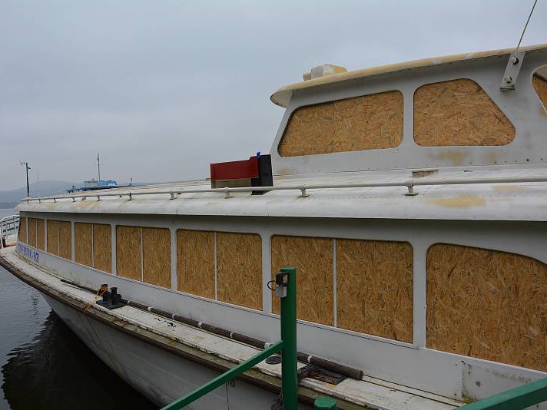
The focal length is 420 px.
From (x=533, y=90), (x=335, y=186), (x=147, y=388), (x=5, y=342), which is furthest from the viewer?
(x=5, y=342)

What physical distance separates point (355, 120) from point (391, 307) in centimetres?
311

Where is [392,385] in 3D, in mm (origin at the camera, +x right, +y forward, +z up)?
(1166, 4133, -1758)

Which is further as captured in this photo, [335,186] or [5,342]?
[5,342]

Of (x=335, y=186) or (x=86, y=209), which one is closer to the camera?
(x=335, y=186)

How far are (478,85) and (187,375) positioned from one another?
18.0 ft

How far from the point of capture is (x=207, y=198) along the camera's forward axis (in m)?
6.13

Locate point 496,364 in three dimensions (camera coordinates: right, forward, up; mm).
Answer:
(1889, 3584, -1349)

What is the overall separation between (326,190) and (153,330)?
336 cm

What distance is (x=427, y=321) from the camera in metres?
3.99

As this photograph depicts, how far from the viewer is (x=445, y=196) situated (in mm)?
3910

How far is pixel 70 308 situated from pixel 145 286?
9.18ft

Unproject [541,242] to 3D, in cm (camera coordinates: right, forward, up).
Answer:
(215, 340, -30)

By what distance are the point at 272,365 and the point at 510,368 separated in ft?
7.98

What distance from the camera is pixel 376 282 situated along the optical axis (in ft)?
14.2

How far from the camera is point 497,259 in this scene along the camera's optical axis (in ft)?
11.8

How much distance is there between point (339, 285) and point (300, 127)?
325 centimetres

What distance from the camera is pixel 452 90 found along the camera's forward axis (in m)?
5.68

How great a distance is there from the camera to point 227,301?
575cm

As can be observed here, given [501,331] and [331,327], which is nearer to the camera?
[501,331]

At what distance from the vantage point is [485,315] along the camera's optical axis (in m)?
3.66

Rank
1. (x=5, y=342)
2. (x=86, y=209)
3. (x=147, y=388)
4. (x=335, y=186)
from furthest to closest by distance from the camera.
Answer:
1. (x=5, y=342)
2. (x=86, y=209)
3. (x=147, y=388)
4. (x=335, y=186)

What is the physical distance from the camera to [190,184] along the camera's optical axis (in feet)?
30.0
